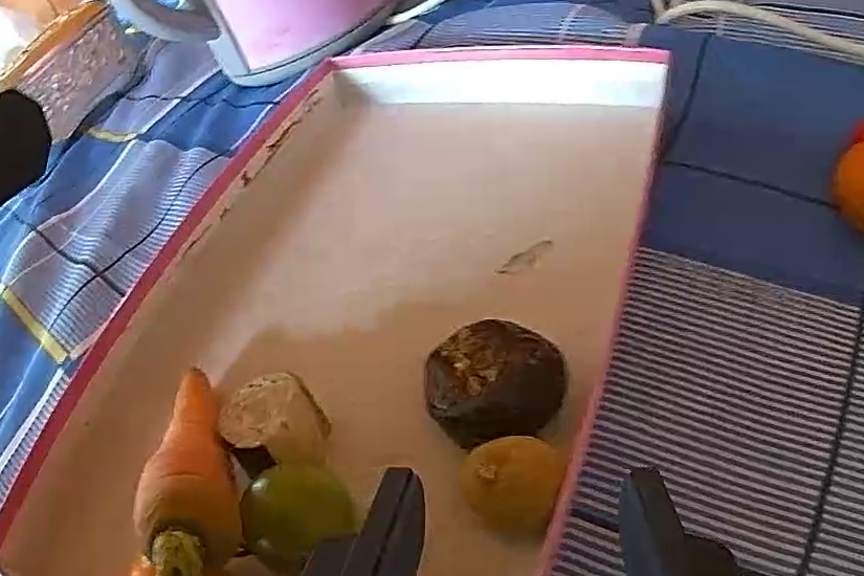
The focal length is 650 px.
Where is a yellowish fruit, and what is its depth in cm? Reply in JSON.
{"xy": [512, 483], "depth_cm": 15.5}
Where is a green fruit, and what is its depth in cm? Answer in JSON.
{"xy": [294, 509], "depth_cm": 15.3}
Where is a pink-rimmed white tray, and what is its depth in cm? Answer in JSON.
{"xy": [428, 169], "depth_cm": 27.9}
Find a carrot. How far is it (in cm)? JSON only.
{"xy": [182, 472], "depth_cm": 14.2}
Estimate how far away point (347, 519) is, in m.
0.158
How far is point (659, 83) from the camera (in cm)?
26.7
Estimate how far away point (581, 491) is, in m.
0.173
